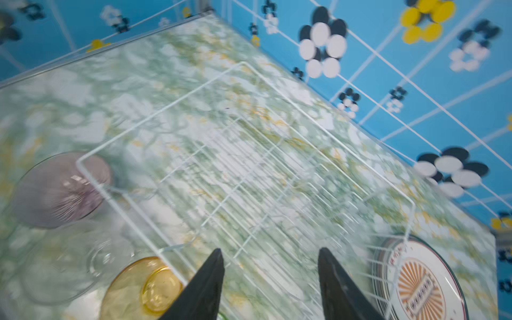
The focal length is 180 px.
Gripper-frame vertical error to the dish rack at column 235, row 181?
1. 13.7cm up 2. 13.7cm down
2. 13.7cm down
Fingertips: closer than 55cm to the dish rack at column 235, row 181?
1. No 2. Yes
2. Yes
